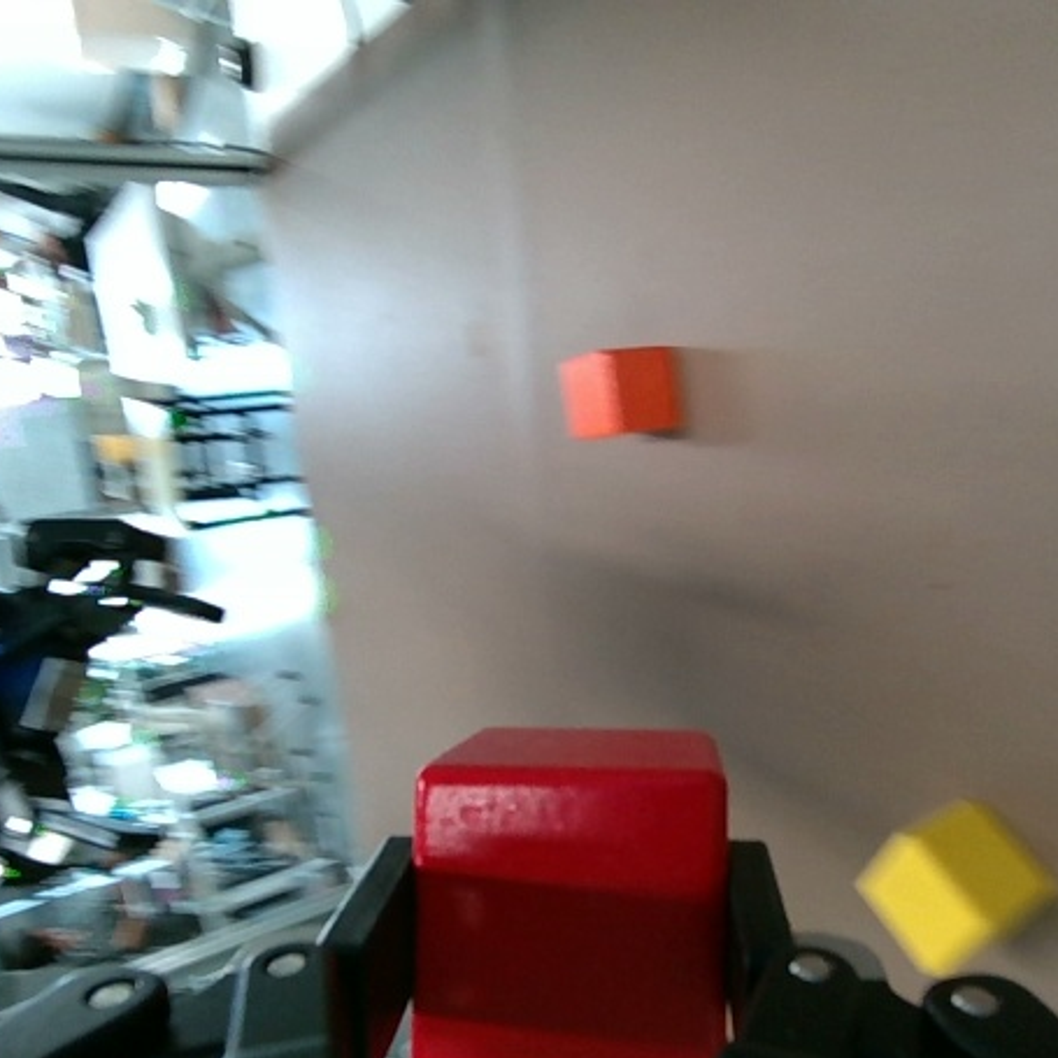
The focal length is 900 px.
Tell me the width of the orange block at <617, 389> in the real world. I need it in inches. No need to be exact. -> around 2 in
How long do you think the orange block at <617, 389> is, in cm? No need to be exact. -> around 7 cm
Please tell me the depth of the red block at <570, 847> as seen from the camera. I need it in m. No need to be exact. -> around 0.14 m
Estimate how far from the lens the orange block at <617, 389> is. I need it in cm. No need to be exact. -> around 53 cm
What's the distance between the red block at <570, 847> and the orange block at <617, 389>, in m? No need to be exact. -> around 0.41 m
